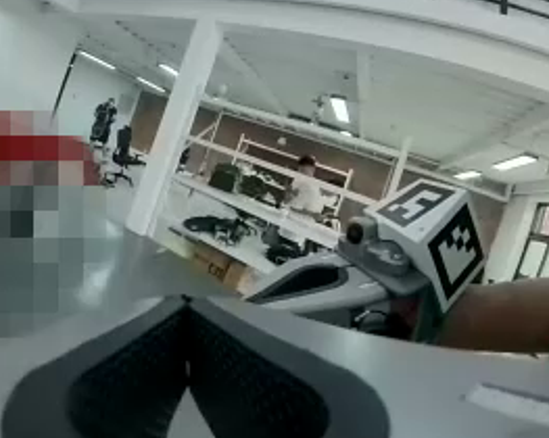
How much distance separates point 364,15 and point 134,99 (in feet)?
21.553

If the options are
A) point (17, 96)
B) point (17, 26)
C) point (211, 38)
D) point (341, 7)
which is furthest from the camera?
point (17, 96)

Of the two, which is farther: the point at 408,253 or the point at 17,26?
the point at 17,26

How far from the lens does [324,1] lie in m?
2.255

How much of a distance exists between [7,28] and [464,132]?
7.123 m

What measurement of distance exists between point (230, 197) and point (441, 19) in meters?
2.282

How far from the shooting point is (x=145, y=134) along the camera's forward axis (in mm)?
7161

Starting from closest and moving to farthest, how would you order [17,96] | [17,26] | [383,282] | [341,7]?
[383,282] < [341,7] < [17,26] < [17,96]

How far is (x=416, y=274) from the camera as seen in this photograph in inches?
9.37

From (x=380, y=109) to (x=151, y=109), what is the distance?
210.62 inches

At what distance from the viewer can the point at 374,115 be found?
201.59 inches

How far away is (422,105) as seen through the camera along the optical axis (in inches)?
158.85

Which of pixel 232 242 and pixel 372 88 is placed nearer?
pixel 232 242

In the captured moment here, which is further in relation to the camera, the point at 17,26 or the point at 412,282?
the point at 17,26

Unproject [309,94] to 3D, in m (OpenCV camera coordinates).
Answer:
(0.673, -2.090, 5.222)

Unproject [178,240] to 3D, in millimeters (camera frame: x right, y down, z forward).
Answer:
(-963, 245, 3147)

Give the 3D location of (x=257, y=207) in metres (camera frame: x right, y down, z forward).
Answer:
(-0.142, -0.097, 2.800)

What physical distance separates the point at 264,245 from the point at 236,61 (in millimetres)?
2802

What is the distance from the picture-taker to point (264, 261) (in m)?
2.841

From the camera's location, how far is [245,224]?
3188 mm

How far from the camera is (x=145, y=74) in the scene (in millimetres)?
6302

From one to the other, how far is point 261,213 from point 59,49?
4.872 meters

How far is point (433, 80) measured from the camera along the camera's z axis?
321.7cm
